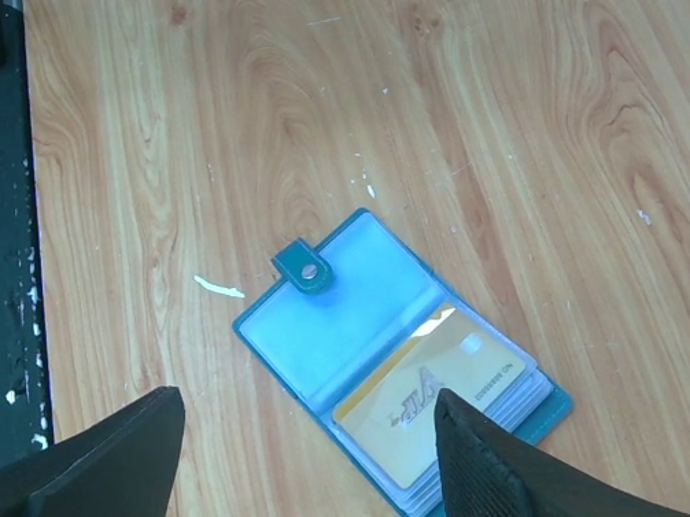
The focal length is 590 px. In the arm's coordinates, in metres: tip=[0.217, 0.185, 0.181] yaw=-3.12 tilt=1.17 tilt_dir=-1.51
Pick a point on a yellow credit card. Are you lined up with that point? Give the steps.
Yellow credit card: at (453, 357)
Going straight down, the gripper lands at: (347, 457)
Error right in the image ≈ 0.054 m
Error up in the image ≈ 0.048 m
Image right, in the arm's axes = (cos(yaw), sin(yaw)) = (cos(-3.12), sin(-3.12)) = (-1.000, -0.022)
Image up, in the arm's axes = (-sin(yaw), cos(yaw)) = (0.022, -1.000)
Move = error right * image right + error up * image up = 0.054 * (-1.000, -0.022) + 0.048 * (0.022, -1.000) = (-0.053, -0.049) m
Goal = tip + move = (0.217, 0.185) + (-0.053, -0.049) = (0.164, 0.136) m
Distance to move = sqrt((-0.053)^2 + (-0.049)^2) = 0.072 m
Lined up (within 0.02 m)? 0.072 >= 0.02, so no
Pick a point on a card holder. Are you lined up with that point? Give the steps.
Card holder: at (361, 329)
Going straight down, the gripper lands at: (347, 457)
Error right in the image ≈ 0.007 m
Error up in the image ≈ 0.067 m
Image right, in the arm's axes = (cos(yaw), sin(yaw)) = (cos(-3.12), sin(-3.12)) = (-1.000, -0.022)
Image up, in the arm's axes = (-sin(yaw), cos(yaw)) = (0.022, -1.000)
Move = error right * image right + error up * image up = 0.007 * (-1.000, -0.022) + 0.067 * (0.022, -1.000) = (-0.006, -0.067) m
Goal = tip + move = (0.217, 0.185) + (-0.006, -0.067) = (0.211, 0.118) m
Distance to move = sqrt((-0.006)^2 + (-0.067)^2) = 0.067 m
Lined up (within 0.02 m)? 0.067 >= 0.02, so no
